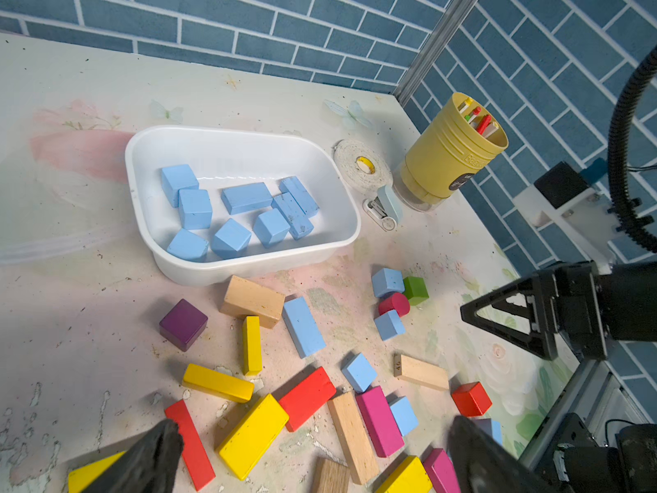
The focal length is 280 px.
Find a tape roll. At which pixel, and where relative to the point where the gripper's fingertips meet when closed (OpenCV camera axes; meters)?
(362, 164), offset (0.066, -0.196, 0.435)

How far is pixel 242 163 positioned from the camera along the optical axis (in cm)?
35.7

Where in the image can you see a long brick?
(303, 326)

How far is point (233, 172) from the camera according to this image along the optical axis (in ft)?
1.186

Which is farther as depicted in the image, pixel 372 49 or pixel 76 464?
pixel 372 49

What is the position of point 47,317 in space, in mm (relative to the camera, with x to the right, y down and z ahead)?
(-234, 55, 213)

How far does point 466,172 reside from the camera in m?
0.479

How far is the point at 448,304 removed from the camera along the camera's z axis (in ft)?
1.494

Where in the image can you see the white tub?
(215, 266)

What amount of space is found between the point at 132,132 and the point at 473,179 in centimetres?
71.6

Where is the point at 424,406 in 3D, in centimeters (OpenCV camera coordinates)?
(11.8, 18.6, 33.9)

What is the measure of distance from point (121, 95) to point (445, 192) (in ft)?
1.685

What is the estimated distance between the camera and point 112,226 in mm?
273

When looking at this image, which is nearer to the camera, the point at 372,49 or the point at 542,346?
the point at 542,346

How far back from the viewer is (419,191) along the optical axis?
512 millimetres

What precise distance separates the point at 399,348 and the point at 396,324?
0.136 feet

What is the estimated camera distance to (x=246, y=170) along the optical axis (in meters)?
0.368

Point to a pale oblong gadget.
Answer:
(386, 207)

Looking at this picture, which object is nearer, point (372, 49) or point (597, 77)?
point (597, 77)

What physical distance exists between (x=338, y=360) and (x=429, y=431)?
0.137 m

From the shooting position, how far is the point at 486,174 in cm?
69.9
